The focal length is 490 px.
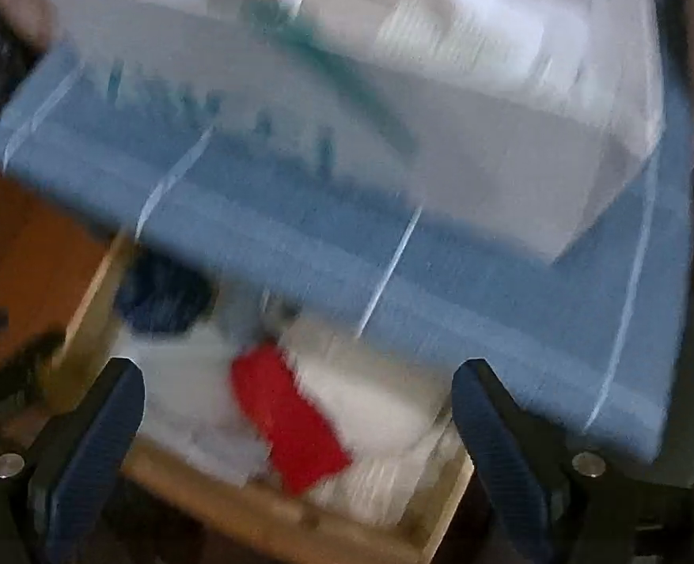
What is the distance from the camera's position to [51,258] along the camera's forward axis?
0.749 metres

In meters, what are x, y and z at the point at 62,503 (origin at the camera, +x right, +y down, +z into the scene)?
(-0.046, 0.039, 0.066)

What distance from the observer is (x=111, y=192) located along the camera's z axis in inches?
9.79

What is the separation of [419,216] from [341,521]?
0.892 feet

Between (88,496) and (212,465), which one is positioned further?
(212,465)

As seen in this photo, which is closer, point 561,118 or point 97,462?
point 97,462

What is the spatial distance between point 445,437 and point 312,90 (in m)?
0.336

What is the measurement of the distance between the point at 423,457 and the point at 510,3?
1.256ft

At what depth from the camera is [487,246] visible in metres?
0.245

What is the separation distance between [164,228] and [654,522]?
0.796ft

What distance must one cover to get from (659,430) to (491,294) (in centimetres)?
12.4

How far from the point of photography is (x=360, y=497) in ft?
1.355

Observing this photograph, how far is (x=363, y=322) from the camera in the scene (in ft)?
0.751

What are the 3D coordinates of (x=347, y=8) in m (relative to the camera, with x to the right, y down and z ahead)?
(0.003, -0.181, 0.289)

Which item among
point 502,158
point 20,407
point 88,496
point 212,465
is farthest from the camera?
point 212,465

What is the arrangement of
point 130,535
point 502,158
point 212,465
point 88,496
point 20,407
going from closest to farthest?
point 88,496
point 502,158
point 20,407
point 212,465
point 130,535

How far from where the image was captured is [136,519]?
1.820 feet

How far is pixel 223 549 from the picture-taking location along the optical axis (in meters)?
0.619

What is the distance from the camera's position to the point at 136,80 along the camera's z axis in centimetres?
24.1

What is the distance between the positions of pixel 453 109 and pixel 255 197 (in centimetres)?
12.3

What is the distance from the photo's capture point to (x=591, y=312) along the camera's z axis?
23.2cm

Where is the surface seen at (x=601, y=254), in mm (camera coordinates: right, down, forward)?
(140, -12, 243)

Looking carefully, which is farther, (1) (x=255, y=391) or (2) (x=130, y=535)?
(2) (x=130, y=535)
